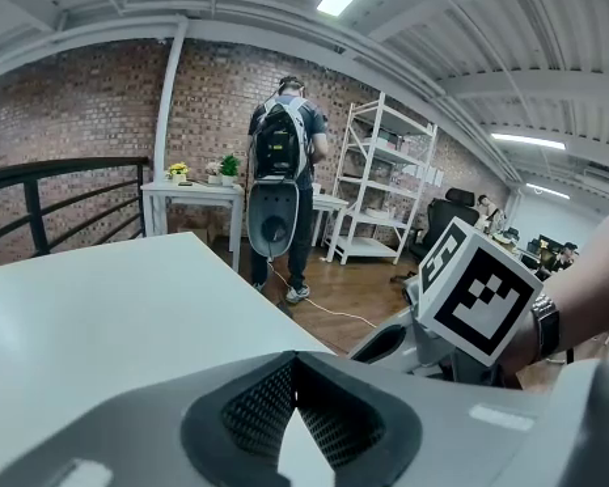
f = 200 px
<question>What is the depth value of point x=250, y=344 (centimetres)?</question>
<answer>around 22.3 centimetres</answer>
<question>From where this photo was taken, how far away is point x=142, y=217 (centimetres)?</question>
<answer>around 179.9 centimetres</answer>
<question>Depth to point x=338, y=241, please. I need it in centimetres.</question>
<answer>around 263.6 centimetres</answer>
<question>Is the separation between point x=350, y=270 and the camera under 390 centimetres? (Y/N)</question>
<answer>Y</answer>
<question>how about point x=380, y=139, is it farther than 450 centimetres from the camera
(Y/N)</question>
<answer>N</answer>
